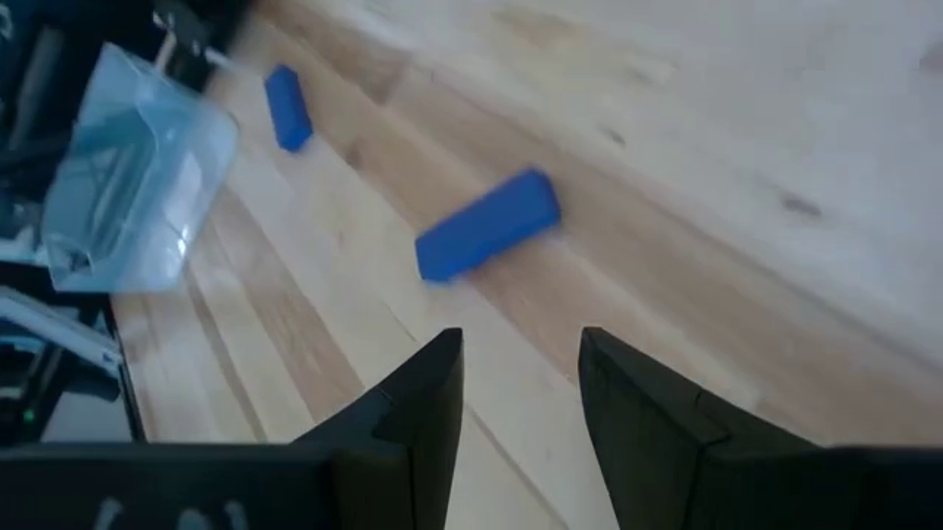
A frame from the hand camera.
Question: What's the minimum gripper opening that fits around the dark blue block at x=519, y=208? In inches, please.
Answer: 1.1 inches

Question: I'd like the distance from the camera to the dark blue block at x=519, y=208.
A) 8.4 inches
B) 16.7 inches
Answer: A)

